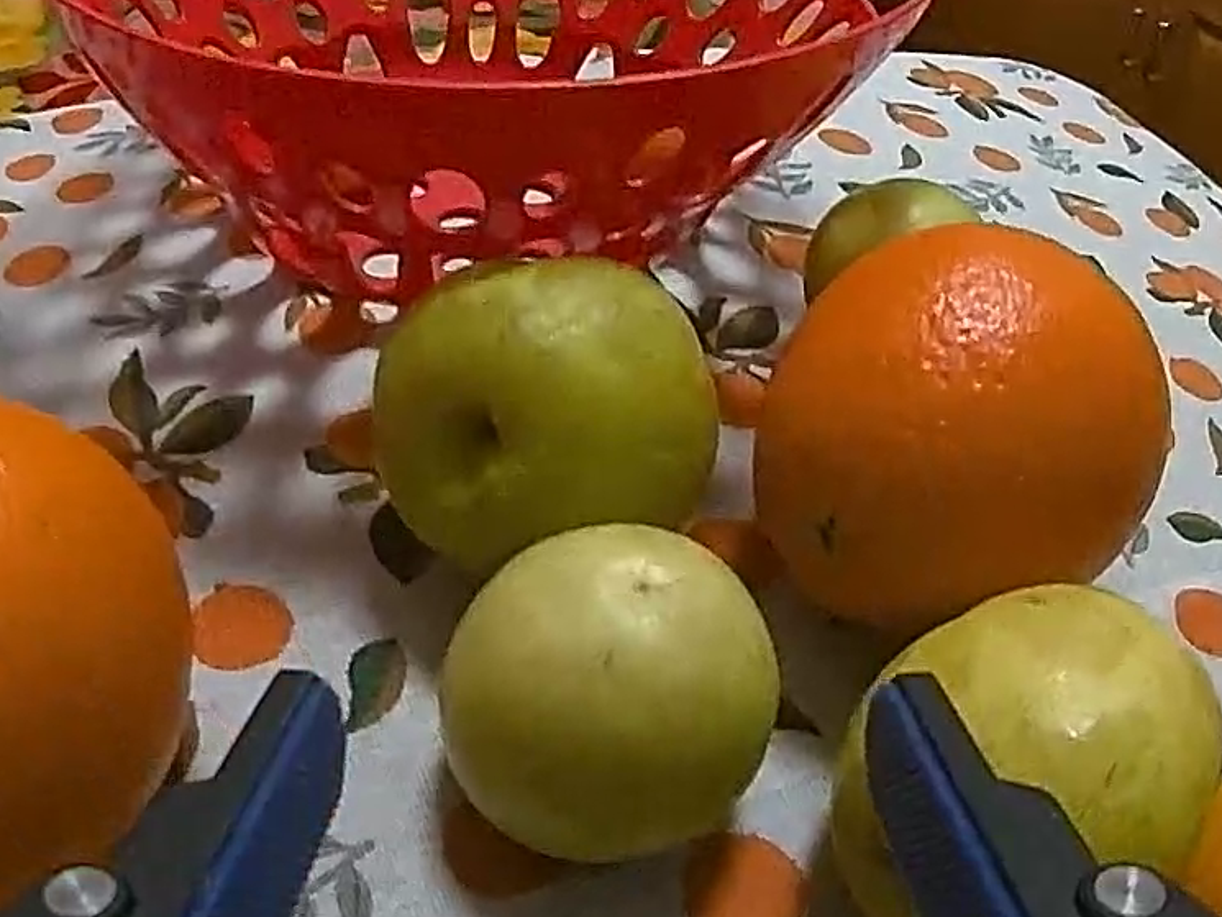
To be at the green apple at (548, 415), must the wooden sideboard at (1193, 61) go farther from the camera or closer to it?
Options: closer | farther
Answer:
closer
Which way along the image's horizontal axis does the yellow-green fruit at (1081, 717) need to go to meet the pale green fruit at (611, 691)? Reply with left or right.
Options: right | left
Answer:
left
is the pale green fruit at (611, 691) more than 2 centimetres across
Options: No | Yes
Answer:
Yes
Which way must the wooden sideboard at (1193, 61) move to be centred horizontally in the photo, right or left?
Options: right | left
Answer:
left
